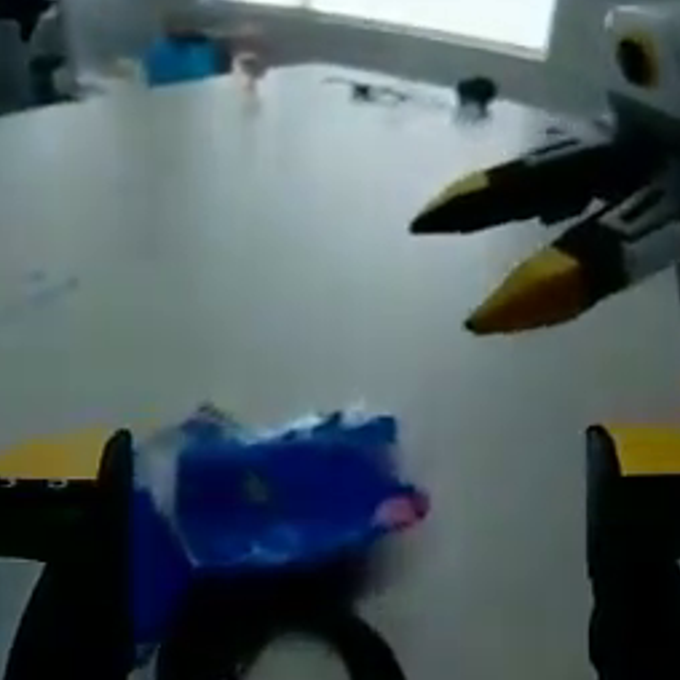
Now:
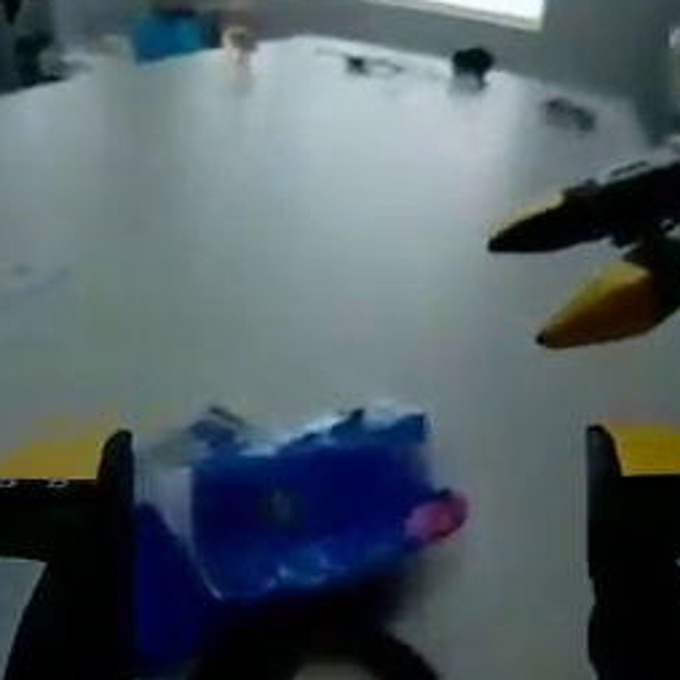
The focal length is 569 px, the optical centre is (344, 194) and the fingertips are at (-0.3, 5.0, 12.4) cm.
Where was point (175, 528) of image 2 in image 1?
[162, 507]
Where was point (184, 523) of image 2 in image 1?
[169, 501]
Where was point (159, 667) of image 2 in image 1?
[144, 638]
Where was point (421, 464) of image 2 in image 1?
[389, 462]
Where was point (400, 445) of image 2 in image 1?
[370, 444]
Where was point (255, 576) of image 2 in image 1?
[230, 550]
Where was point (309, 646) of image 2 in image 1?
[279, 621]
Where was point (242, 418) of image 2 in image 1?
[229, 416]
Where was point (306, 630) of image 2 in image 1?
[277, 605]
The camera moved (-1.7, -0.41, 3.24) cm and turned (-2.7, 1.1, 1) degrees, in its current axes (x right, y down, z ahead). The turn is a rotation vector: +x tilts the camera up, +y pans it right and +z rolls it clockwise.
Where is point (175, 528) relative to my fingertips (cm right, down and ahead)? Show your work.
Match in image 1: (162, 507)
Lens distortion: large, but it mostly cancels out here
With the camera's turn undone = (162, 507) rotated by (2.7, -1.1, -1) degrees = (160, 478)
Disparity in y = 478 - 528 = -50 px
Pixels from centre = 478 - 194 = 284 px
Depth = (focal length * move down - pixels from centre * move ahead) / disparity = (569 * (-0.41) - 284 * 3.24) / (-50) = (-233.29 - 920.16) / (-50) = -1153.45 / (-50) = 23.1 cm
Right of the camera ≈ -8.1 cm
Down from the camera ≈ 16.1 cm
From the fingertips = (right, down, depth) - fingertips = (-8.1, 16.1, 23.1) - (-0.3, 5.0, 12.4) = (-7.8, 11.1, 10.7) cm
Between the fingers? no
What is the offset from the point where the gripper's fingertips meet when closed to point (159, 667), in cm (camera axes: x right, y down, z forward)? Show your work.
Match in image 1: (144, 638)
Lens distortion: too large to triangulate
Estimated depth ≈ 16.9 cm
Right of the camera ≈ -7.9 cm
Down from the camera ≈ 20.1 cm
From the fingertips = (right, down, depth) - fingertips = (-7.9, 20.1, 16.9) - (-0.3, 5.0, 12.4) = (-7.6, 15.1, 4.5) cm
Between the fingers? no
